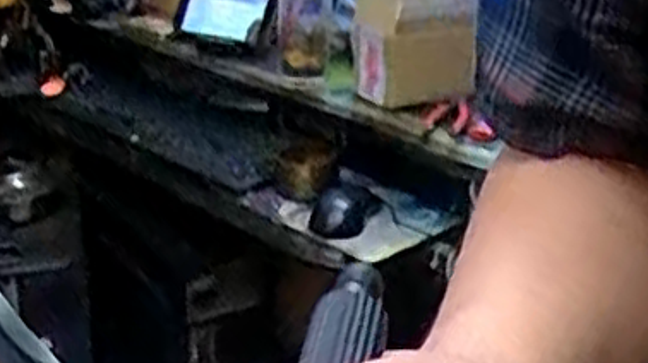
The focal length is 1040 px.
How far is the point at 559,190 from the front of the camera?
0.409 m

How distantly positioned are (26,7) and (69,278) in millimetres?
483

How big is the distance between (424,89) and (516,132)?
0.779m

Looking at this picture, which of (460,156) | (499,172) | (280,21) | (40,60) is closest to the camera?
(499,172)

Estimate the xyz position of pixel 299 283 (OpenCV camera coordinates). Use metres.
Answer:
(-0.043, 0.175, 1.795)

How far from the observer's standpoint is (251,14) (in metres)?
1.432

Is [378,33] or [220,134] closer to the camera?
[378,33]

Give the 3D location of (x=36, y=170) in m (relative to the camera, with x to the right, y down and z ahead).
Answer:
(-0.482, -0.019, 1.733)

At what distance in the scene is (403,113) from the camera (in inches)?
46.60

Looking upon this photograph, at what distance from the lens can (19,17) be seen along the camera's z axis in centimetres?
158.2

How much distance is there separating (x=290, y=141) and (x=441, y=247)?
0.240 meters

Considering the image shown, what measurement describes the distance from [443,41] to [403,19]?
0.201 ft

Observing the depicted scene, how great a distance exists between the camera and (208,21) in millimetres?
1445

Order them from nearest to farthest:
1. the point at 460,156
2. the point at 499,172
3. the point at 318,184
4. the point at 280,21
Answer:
the point at 499,172, the point at 460,156, the point at 318,184, the point at 280,21

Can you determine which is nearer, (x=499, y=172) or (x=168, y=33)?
(x=499, y=172)

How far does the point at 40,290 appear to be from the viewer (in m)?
1.759

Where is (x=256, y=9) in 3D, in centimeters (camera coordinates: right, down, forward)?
(-9.4, -23.8, 143.3)

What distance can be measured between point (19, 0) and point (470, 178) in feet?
2.671

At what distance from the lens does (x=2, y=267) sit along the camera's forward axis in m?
1.734

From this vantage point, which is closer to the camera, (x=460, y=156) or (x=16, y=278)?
(x=460, y=156)

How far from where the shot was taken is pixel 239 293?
1.672 metres

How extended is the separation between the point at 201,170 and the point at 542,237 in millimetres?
1331

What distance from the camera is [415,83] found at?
1.194 m
